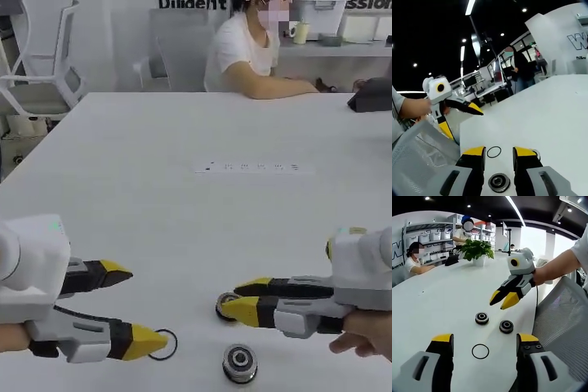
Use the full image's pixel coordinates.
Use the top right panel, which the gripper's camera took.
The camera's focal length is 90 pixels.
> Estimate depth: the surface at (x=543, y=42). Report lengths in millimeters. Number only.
1659
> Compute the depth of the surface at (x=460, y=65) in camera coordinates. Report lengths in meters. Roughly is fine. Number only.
3.98
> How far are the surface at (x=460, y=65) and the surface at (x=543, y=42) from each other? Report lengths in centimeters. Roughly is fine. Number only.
371
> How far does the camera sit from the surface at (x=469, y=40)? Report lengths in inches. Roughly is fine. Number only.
92
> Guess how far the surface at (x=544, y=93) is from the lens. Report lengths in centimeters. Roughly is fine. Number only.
47
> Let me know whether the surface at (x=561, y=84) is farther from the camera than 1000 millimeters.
No.
